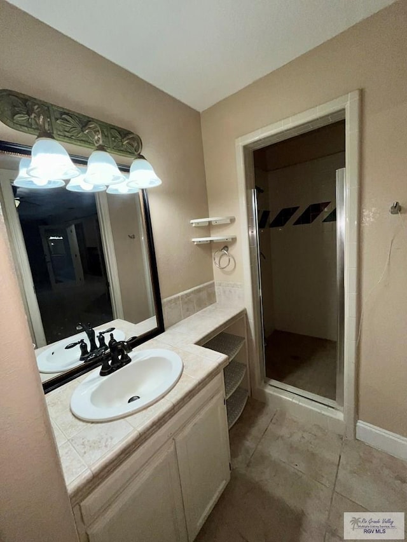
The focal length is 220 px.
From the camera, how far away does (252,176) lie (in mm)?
1747

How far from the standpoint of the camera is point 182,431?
0.93 meters

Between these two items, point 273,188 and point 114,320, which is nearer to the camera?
point 114,320

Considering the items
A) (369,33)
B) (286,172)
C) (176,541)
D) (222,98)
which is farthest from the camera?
(286,172)

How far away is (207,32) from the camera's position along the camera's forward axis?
1.12 m

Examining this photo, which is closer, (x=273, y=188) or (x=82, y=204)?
(x=82, y=204)

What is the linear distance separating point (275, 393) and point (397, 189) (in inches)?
65.6

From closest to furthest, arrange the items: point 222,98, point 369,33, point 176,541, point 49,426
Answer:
point 49,426
point 176,541
point 369,33
point 222,98

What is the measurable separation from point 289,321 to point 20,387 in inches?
119

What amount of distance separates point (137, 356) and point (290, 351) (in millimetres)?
1964

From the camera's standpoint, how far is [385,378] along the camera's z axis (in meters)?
1.33

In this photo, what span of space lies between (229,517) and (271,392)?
0.86 meters

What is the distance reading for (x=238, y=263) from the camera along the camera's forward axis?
183 centimetres

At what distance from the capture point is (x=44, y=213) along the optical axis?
3.37ft

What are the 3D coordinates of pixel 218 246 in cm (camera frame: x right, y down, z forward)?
(13, -22, 192)

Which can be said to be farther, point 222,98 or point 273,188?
point 273,188

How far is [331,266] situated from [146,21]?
2.60 metres

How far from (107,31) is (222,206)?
1.18 m

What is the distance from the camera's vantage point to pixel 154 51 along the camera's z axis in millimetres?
1209

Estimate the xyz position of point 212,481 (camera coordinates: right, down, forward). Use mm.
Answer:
(44, 1086, 1113)

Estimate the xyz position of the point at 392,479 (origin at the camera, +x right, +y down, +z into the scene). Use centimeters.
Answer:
(109, 120, 125)

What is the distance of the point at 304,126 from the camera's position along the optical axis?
1.38m

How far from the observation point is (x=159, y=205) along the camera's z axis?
60.6 inches
